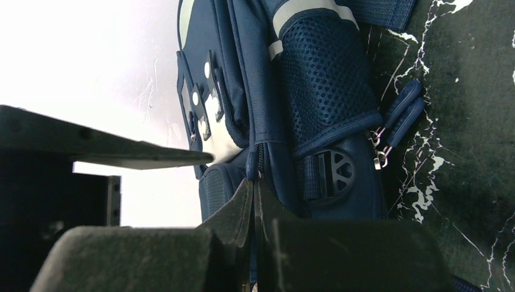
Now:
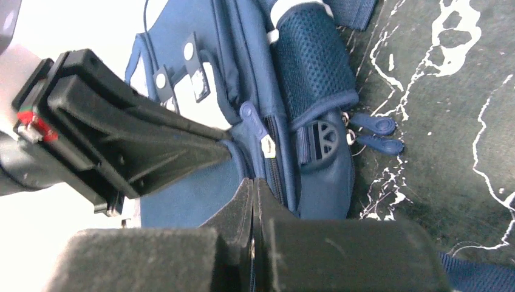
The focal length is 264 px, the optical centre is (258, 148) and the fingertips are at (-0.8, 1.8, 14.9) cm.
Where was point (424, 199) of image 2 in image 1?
[467, 157]
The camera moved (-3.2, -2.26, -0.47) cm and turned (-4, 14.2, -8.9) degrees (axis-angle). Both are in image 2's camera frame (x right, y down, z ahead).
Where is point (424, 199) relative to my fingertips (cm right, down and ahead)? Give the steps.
Same point in image 1: (467, 157)
Lens distortion: small
With the camera's turn undone = (467, 157) rotated by (4, -14.2, 8.9) degrees = (374, 162)
Shift in x = 374 - 424 = -50 px
Pixels from centre = 374 - 258 = 116 px
Depth = (focal length · move right - pixels from centre · move ahead) / shift = (264 · (-3.2) - 116 · (-0.47)) / (-50) = (-844.8 - (-54.52)) / (-50) = -790.28 / (-50) = 15.8 cm
Right of the camera ≈ 10.1 cm
Down from the camera ≈ 3.1 cm
Offset = (right, down, depth) - fingertips = (10.1, 3.1, 15.8) - (-0.8, 1.8, 14.9) = (10.9, 1.3, 0.9) cm
If I closed now, would that point be between the fingertips? no
